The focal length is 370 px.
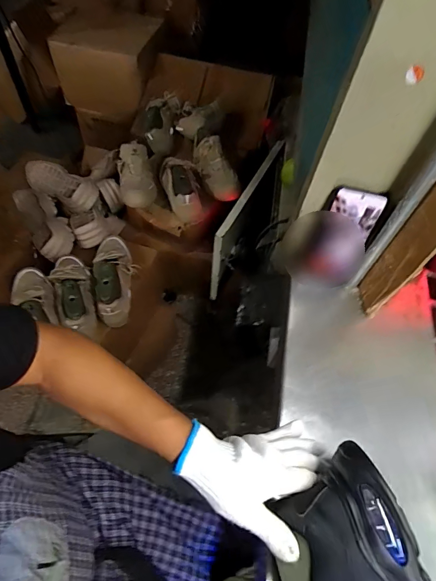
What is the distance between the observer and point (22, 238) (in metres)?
1.02

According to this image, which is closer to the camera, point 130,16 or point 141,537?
point 141,537

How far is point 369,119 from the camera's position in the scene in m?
0.45

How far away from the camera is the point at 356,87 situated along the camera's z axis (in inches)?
16.71

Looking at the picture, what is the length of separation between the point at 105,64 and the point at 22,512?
138.9 cm

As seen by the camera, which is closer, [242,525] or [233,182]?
[242,525]

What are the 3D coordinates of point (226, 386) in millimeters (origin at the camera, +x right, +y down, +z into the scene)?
(26, 305, 1191)

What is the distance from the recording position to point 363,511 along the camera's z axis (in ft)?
1.22

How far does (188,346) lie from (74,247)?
0.51 meters

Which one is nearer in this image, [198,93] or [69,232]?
[69,232]

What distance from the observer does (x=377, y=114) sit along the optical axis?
44.4cm

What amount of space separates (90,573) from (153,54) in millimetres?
1453

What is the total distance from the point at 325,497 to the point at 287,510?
4.3cm

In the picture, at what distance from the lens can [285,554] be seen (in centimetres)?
37.9

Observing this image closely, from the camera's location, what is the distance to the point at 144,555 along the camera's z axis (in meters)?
0.52

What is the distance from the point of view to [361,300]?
2.026ft

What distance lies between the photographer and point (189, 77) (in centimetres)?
133.6

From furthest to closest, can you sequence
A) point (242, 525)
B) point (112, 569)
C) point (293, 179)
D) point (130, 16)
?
point (130, 16)
point (293, 179)
point (112, 569)
point (242, 525)

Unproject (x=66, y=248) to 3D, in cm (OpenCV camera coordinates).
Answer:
(-41.9, -11.6, 103.2)

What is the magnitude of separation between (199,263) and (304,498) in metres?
0.89

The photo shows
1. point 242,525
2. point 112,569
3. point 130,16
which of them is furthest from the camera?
point 130,16

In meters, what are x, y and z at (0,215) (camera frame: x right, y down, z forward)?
(-0.536, -0.186, 0.924)

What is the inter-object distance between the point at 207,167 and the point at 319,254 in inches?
22.82
